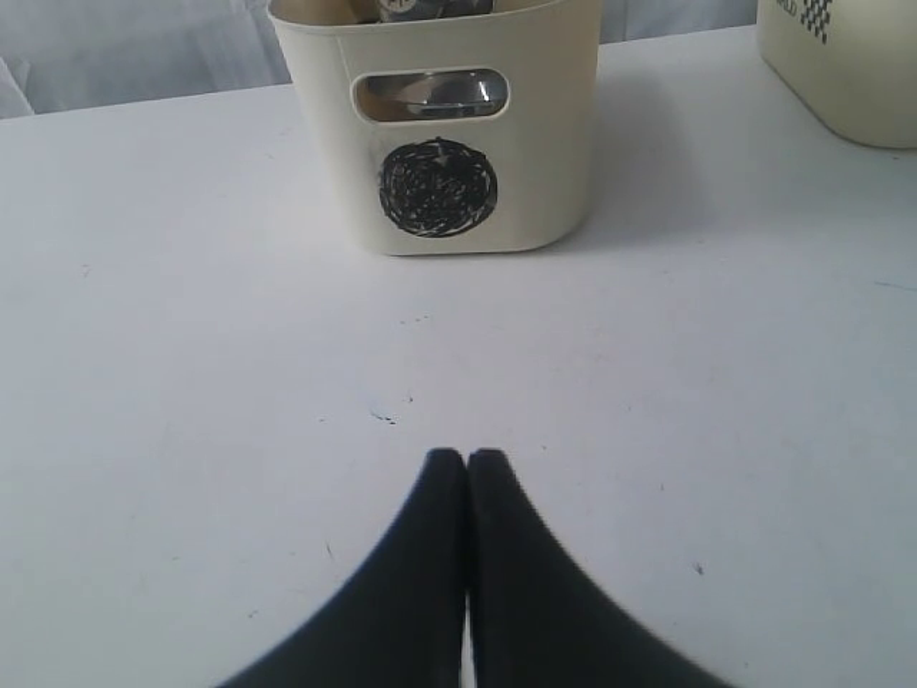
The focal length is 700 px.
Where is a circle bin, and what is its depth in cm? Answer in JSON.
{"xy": [437, 158], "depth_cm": 37.8}
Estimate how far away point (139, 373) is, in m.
0.379
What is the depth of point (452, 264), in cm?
42.6
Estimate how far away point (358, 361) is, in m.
0.366
